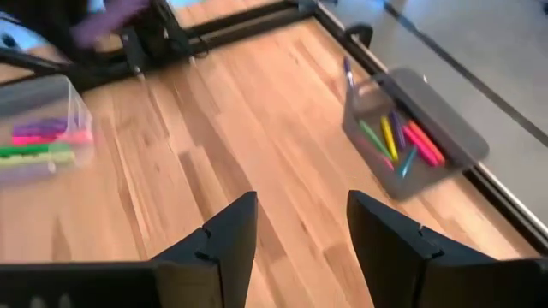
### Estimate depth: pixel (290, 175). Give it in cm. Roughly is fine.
About 45 cm.

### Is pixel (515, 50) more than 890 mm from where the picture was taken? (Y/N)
Y.

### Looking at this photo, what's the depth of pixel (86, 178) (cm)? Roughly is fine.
About 45 cm.

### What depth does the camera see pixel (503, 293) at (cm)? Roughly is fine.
About 4 cm.

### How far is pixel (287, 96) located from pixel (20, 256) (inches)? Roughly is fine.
About 19 in.

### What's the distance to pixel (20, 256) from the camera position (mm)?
About 384 mm.

